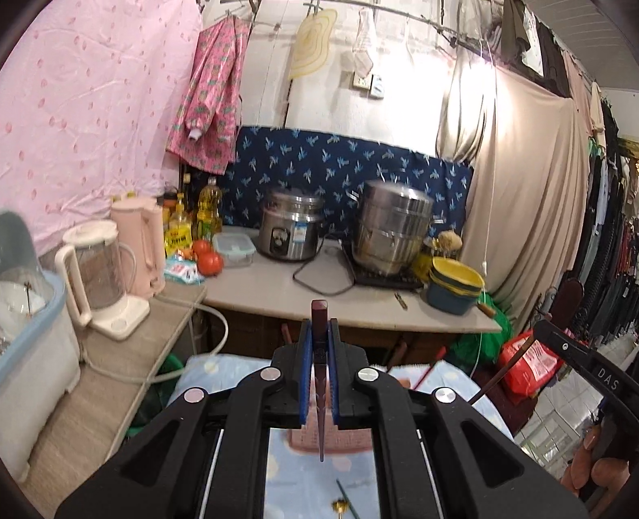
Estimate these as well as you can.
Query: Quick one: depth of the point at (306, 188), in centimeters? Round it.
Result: The depth is 113 cm.
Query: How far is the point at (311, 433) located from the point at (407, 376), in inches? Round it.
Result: Around 13 in.
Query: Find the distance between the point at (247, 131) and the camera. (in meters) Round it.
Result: 1.00 m.
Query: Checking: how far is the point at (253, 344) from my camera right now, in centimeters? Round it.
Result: I'd say 87 cm.
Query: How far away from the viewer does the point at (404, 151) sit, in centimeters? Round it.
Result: Depth: 106 cm.
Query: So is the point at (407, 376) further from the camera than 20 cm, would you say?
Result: Yep.
